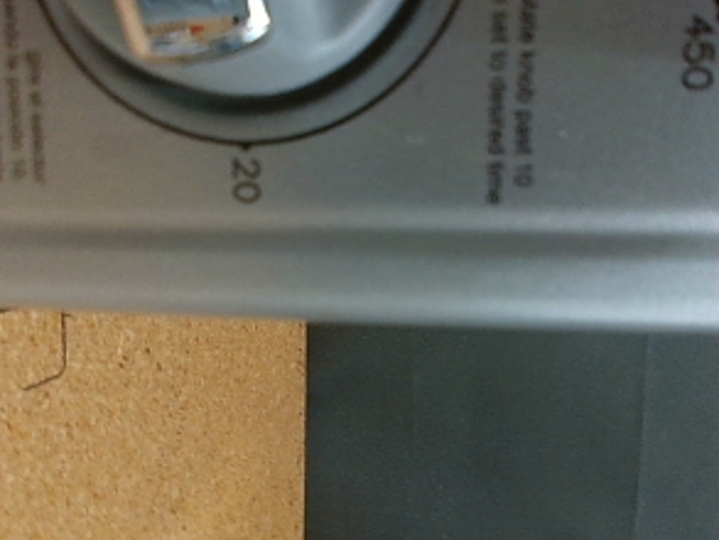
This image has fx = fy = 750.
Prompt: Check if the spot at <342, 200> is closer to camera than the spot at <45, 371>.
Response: Yep

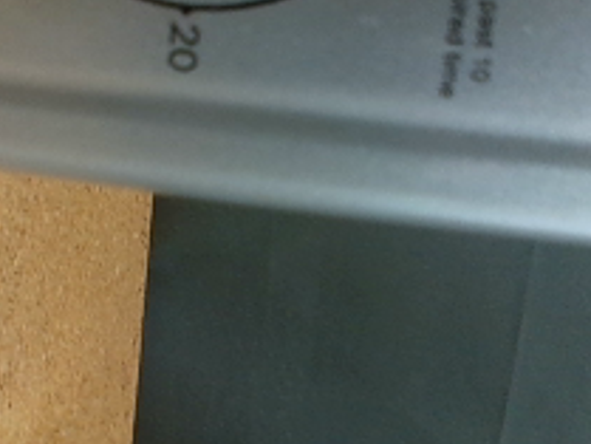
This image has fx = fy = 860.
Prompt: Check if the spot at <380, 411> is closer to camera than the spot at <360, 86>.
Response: Nope

